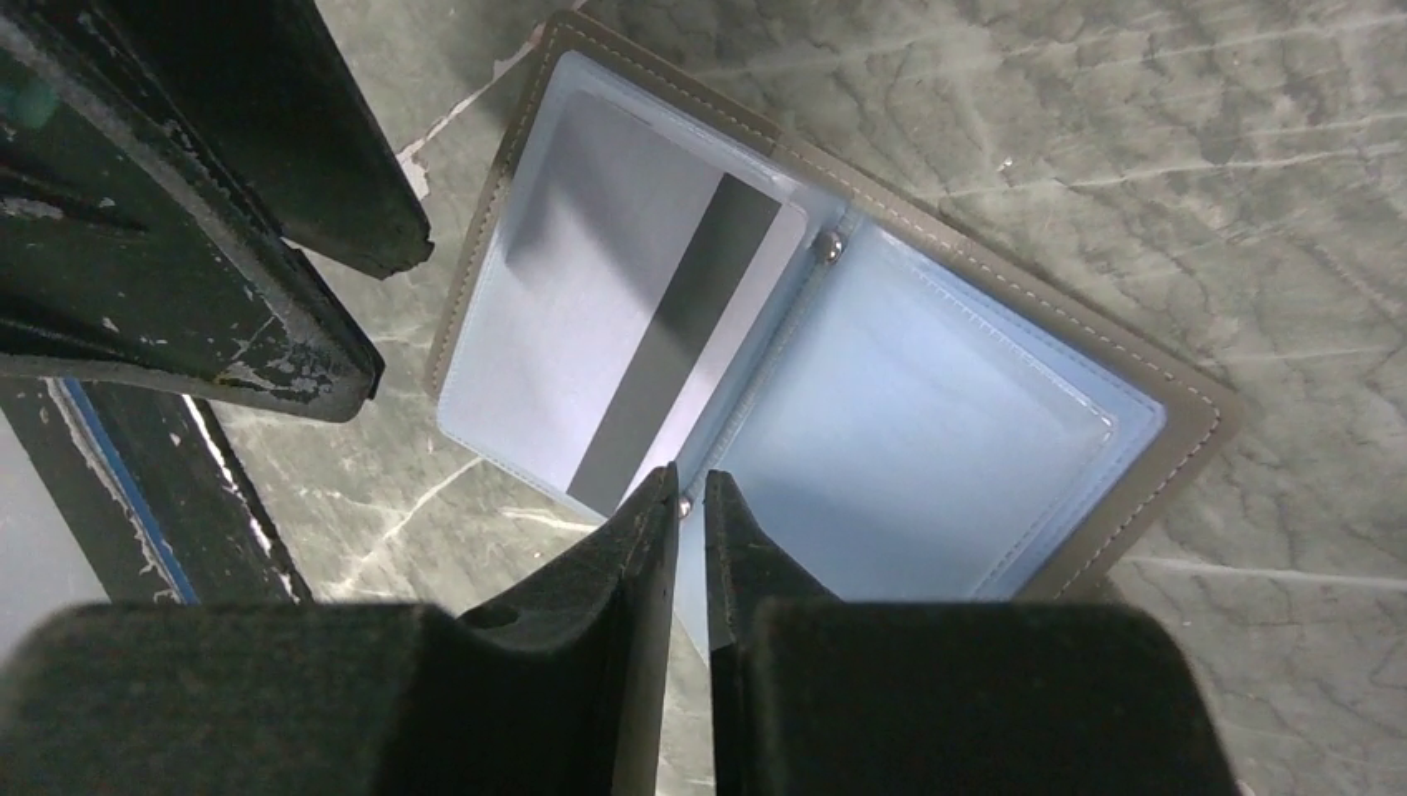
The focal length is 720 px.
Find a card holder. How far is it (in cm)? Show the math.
Pixel: (720, 315)
Edge pixels: (482, 208), (1108, 564)
Size in the image = √((1108 − 482)² + (564 − 208)²) = 720 px
True size ≈ 16.0 cm
Distance from the camera = focal length × true size / size in the image = 720 × 16.0 / 720 = 16.0 cm
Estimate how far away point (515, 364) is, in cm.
16.5
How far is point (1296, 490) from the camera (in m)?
0.128
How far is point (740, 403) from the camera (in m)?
0.158
